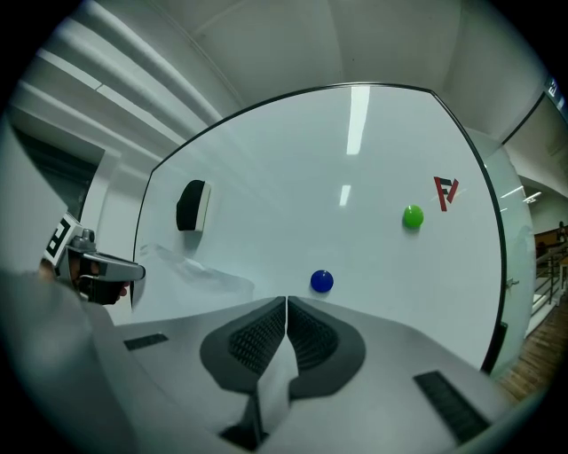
From the camera's viewpoint, is point (x=388, y=263) closer in than point (x=299, y=176)? True or false?
Answer: true
If you measured from the camera, would point (x=207, y=287) or point (x=167, y=188) be closer? Reply in plain English.
Answer: Of point (x=207, y=287) and point (x=167, y=188), the shallower in depth is point (x=207, y=287).
Quick check: how far is point (x=224, y=183) from point (x=299, y=176)? Reply in plain English.
Answer: A straight line from point (x=224, y=183) to point (x=299, y=176) would be 16.1 centimetres long.
Between point (x=207, y=287) and point (x=388, y=263), how far is it? Reply in plain English.
Answer: Point (x=388, y=263) and point (x=207, y=287) are 30.5 centimetres apart.
Estimate the camera's range to point (x=224, y=183). Reply in plain English.
Answer: In camera coordinates, point (x=224, y=183) has a depth of 26.4 centimetres.
Is point (x=266, y=278) out past 10 centimetres from the camera? True or false?
Answer: true
